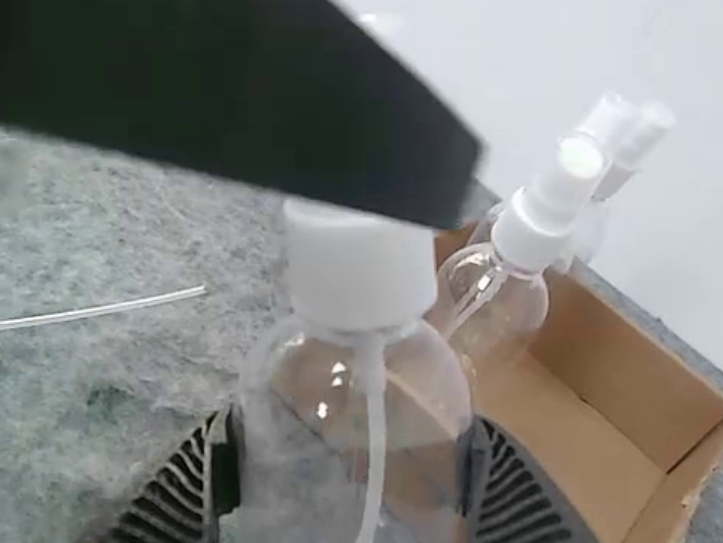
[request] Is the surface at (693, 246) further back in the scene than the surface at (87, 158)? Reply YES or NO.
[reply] YES
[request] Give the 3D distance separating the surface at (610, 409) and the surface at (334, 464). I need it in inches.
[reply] 10.8
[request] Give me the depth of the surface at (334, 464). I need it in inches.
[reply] 4.3
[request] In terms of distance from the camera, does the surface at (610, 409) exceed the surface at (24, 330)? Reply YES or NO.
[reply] YES
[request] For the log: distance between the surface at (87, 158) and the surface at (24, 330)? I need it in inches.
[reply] 5.1
